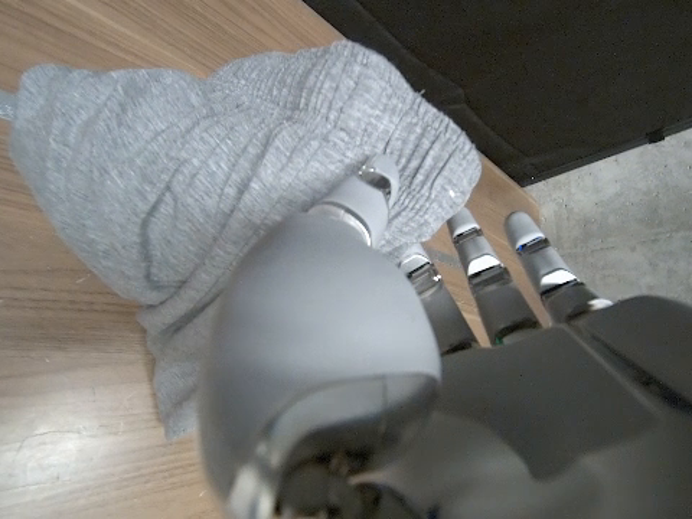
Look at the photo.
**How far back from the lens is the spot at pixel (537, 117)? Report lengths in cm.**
59.4

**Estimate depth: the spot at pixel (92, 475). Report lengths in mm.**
228

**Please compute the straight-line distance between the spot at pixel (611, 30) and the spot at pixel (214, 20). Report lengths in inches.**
20.0

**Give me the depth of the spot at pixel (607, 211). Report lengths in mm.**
794

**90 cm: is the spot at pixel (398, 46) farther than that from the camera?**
No.

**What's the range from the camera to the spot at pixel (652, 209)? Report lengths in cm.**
72.2

